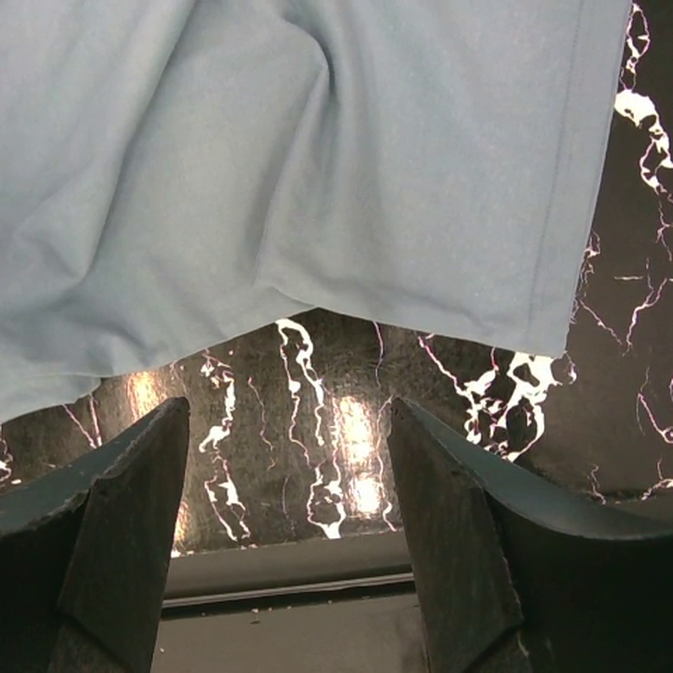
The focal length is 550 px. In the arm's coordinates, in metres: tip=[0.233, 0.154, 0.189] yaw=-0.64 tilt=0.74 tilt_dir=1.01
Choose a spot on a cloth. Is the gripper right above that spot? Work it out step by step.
Cloth: pixel (93, 189)
Where the gripper would land: (313, 336)
Gap right in the image ≈ -0.126 m
Gap up in the image ≈ 0.087 m
Image right, in the arm's axes = (cos(yaw), sin(yaw)) = (cos(-0.64), sin(-0.64)) = (0.802, -0.597)
Image up, in the arm's axes = (-sin(yaw), cos(yaw)) = (0.597, 0.802)
Move = gap right · image right + gap up · image up = -0.126 · (0.802, -0.597) + 0.087 · (0.597, 0.802) = (-0.049, 0.145) m
Goal = tip + move = (0.233, 0.154) + (-0.049, 0.145) = (0.184, 0.299) m
Length of the move = √((-0.049)² + 0.145²) = 0.153 m
Lined up (within 0.02 m)? 0.153 ≥ 0.02, so no
